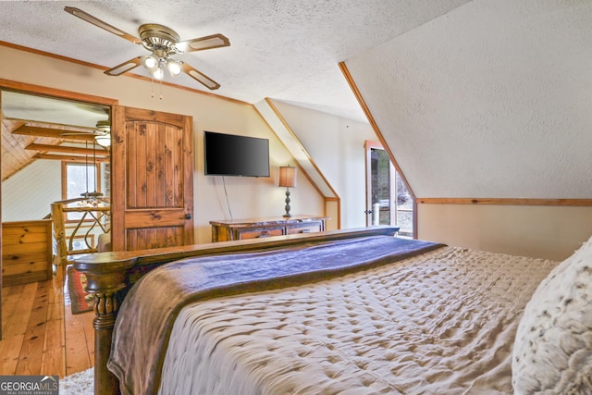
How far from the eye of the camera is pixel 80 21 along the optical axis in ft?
6.88

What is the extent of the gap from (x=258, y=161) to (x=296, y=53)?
162 centimetres

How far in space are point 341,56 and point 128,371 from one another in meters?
2.72

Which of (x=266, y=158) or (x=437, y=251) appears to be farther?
(x=266, y=158)

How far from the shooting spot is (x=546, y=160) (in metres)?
2.36

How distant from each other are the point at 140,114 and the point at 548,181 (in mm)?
3981

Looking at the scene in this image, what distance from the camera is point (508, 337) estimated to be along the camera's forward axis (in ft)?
2.55

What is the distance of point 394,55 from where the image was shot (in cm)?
240

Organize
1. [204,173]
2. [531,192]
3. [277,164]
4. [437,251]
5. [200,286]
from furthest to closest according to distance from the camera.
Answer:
[277,164] → [204,173] → [531,192] → [437,251] → [200,286]

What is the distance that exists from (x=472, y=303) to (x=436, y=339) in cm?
35

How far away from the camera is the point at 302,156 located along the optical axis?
4.34 meters

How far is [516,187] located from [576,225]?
1.75 feet

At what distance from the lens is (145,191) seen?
9.86ft

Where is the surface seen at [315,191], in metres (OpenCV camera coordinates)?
(0.34, -0.11, 4.80)

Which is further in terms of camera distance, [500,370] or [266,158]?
[266,158]

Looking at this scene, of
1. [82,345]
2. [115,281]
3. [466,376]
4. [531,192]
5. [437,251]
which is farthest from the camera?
[531,192]

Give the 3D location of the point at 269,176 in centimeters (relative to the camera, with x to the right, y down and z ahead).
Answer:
(-38, -31, 406)

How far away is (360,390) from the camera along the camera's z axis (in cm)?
55

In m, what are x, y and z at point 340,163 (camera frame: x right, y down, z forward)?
(0.73, -0.56, 4.59)

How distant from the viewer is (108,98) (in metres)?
2.90

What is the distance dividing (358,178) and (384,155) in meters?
0.73

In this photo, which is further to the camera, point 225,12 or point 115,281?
point 225,12

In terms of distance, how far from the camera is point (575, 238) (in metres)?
2.45
